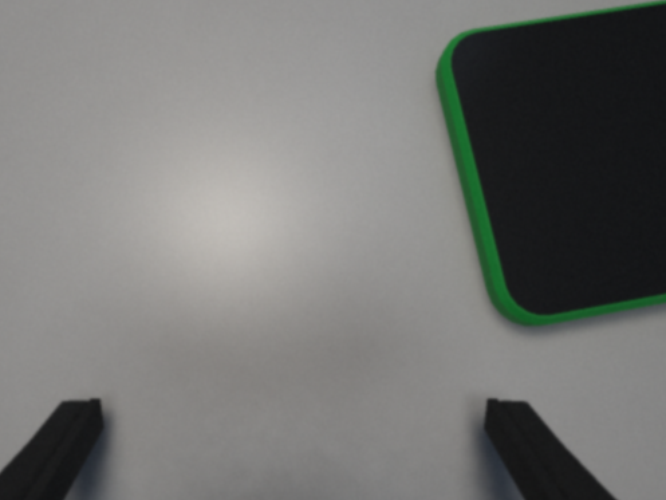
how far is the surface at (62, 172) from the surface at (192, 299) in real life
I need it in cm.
Roughly 5cm.
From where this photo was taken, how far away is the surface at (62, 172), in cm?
14cm from the camera.
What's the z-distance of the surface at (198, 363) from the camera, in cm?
13cm from the camera.
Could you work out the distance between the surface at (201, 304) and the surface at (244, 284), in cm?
The distance is about 1cm.
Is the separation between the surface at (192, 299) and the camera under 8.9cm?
No.
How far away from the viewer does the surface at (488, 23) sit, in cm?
Maybe 16cm.
